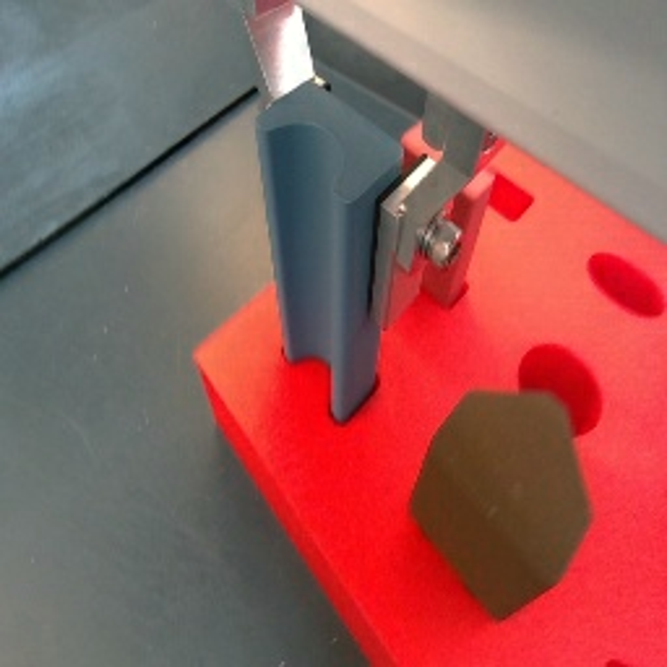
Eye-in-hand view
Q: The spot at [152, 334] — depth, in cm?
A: 25.3 centimetres.
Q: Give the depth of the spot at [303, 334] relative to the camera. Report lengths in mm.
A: 175 millimetres.
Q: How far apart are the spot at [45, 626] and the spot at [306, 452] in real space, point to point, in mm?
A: 133 millimetres.
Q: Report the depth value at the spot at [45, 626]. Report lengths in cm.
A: 17.9 centimetres.
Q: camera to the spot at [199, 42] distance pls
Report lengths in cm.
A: 35.0 centimetres.
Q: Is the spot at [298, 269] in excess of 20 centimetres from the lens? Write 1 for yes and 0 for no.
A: 0
